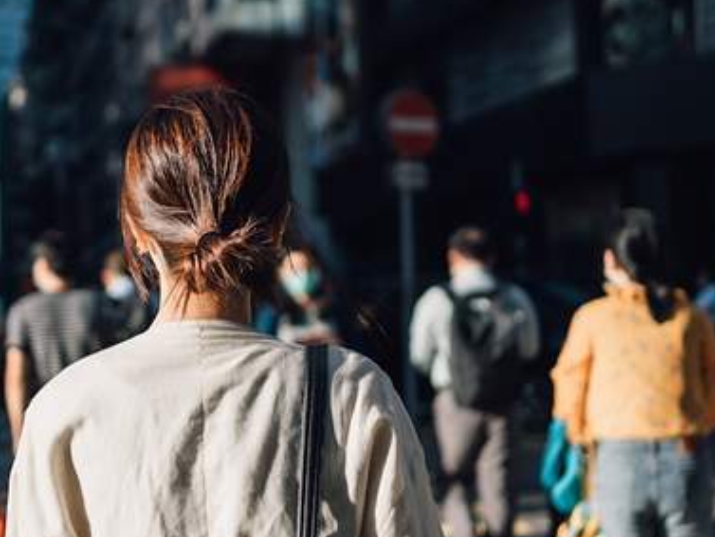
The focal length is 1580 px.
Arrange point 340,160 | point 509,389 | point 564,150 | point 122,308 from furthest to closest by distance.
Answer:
point 340,160 > point 564,150 > point 122,308 > point 509,389

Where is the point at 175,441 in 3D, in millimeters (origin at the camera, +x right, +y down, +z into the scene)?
(-234, 222, 2013)

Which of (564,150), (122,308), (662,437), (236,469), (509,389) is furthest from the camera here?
(564,150)

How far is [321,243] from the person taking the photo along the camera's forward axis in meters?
43.8

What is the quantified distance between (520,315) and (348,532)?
5.97 m

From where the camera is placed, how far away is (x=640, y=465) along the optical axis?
545 cm

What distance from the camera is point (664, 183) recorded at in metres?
23.9

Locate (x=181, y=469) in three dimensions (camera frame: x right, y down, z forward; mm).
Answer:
(-227, 259, 2017)

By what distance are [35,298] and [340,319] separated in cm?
1008

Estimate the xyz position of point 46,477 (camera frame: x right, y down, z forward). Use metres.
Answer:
(-0.41, 0.28, 2.05)

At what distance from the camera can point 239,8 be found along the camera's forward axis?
4479 cm

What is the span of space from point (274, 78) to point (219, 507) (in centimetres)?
4880

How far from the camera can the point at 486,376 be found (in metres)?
7.83

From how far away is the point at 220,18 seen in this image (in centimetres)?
4464

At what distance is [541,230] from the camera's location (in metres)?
29.1

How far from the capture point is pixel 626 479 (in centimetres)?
545

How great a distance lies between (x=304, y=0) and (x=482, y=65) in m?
15.0

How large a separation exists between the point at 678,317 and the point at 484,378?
2283mm

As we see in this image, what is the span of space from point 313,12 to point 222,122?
138 feet

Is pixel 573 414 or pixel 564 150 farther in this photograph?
pixel 564 150

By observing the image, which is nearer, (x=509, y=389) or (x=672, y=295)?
(x=672, y=295)

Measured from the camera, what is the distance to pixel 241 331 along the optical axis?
6.75 feet
